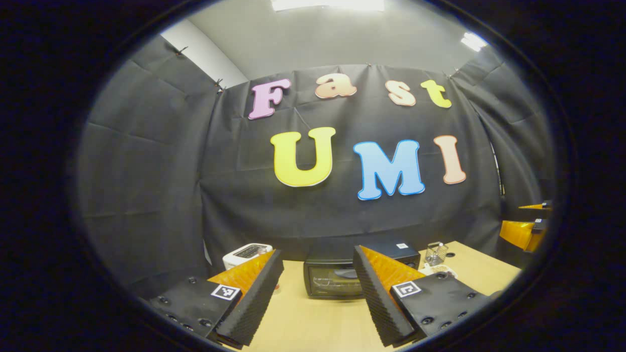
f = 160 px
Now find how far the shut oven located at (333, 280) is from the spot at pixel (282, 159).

distance from the spot at pixel (282, 159) to the shut oven located at (333, 280) is roughly 68.8 cm

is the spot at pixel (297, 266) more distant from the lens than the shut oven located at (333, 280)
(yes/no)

Yes

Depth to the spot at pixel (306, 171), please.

The estimated depth of the spot at pixel (306, 171) from the camera is 81.4 cm.

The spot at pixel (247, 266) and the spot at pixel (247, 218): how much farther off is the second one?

How much farther the spot at pixel (247, 218) is than the spot at pixel (247, 266) from the camera: 71.5 cm.

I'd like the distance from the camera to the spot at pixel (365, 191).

The spot at pixel (365, 191) has a depth from the camera of 74.8 cm.

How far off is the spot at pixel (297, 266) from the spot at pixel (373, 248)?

The distance of the spot at pixel (373, 248) from the spot at pixel (297, 266) is about 43.3 cm.

